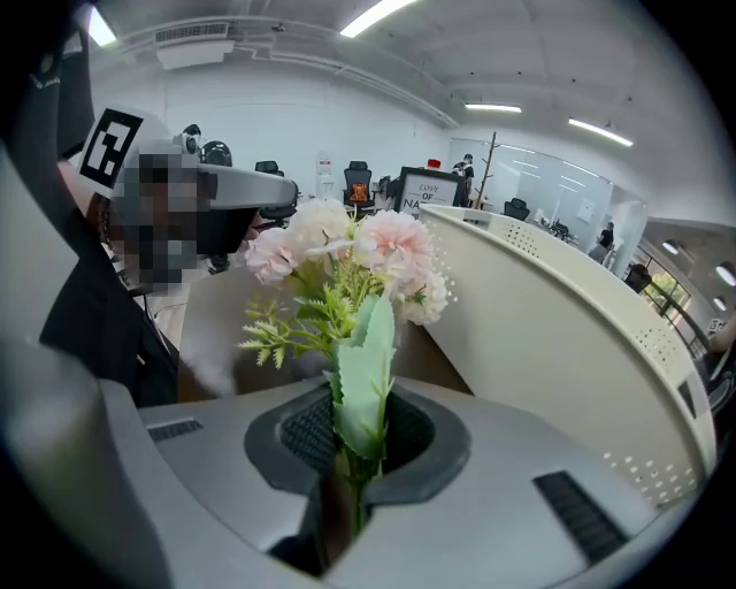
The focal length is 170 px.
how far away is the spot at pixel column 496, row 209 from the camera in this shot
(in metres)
roughly 3.661 m
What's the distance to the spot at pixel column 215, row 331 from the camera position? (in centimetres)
roughly 19.4 cm
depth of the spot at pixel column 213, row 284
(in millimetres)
roughly 274 mm
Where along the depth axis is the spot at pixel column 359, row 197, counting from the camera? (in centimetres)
roughly 306.4 cm
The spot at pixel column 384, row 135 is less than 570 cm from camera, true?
yes
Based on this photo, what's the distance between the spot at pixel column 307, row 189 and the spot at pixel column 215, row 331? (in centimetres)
roughly 347.3 cm
